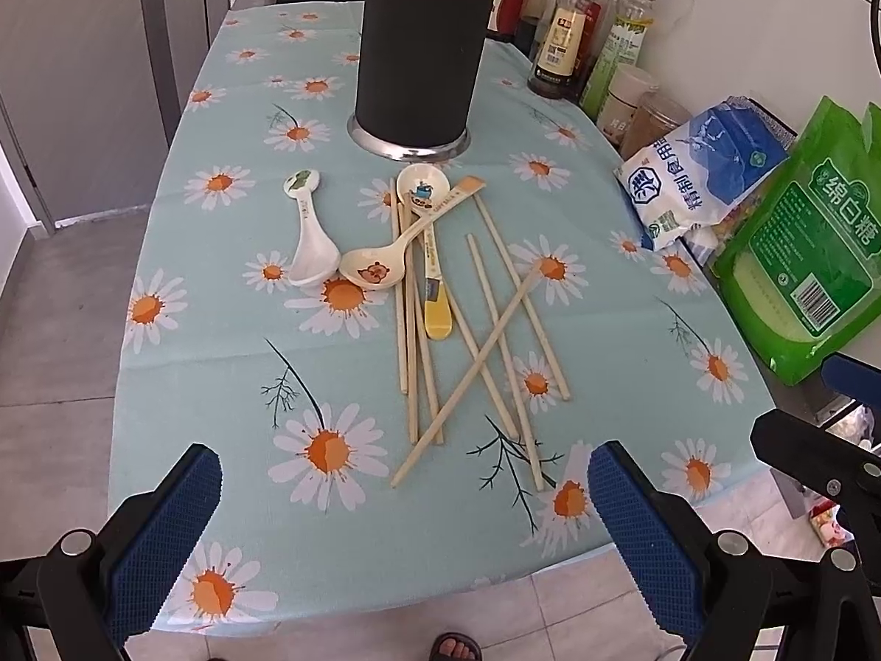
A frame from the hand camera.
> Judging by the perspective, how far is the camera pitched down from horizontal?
54 degrees
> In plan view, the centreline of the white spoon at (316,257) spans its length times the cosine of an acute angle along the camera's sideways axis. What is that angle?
76 degrees
